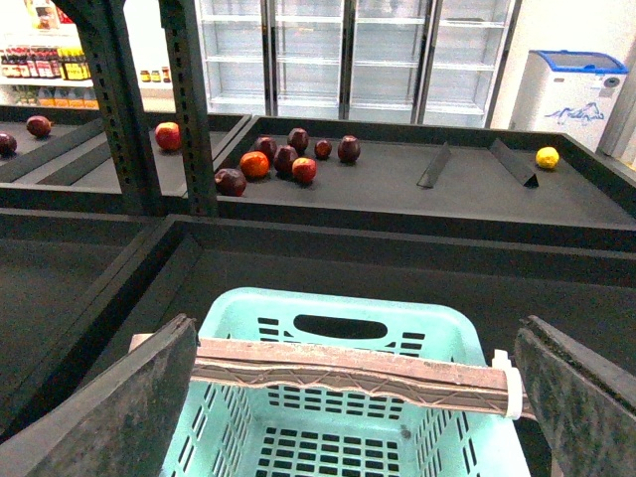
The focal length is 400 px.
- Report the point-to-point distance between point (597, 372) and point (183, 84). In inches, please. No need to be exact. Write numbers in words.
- Thirty inches.
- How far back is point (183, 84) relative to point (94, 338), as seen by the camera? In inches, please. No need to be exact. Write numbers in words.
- Four inches.
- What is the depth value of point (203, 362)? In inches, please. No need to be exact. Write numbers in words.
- Ten inches.
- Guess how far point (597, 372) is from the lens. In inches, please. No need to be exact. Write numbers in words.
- Three inches.
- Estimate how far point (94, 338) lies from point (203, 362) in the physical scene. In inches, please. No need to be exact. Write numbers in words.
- Seventeen inches.
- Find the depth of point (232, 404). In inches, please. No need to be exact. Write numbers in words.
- Eighteen inches.
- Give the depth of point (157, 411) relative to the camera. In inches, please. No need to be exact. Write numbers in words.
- Three inches.
